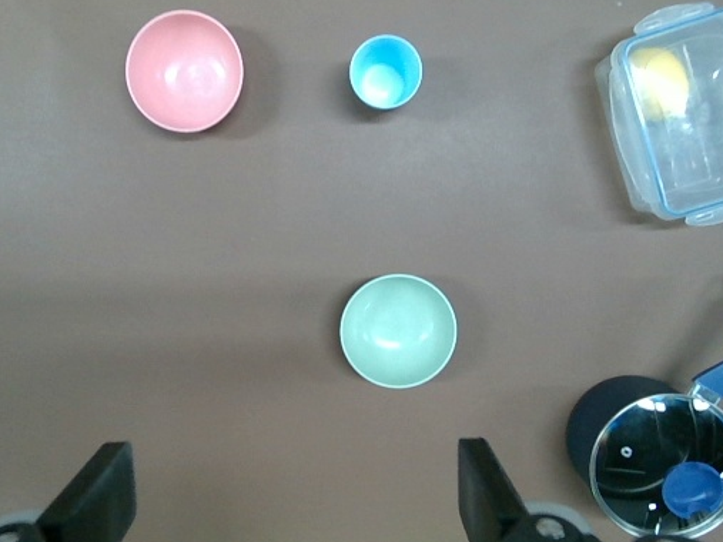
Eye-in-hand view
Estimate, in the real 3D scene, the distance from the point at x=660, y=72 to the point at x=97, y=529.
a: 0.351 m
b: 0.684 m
b
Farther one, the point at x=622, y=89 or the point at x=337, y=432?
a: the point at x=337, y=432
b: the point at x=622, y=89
a
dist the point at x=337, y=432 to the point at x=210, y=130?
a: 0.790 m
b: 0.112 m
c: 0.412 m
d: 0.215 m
c
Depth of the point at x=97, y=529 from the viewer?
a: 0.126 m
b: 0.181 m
a
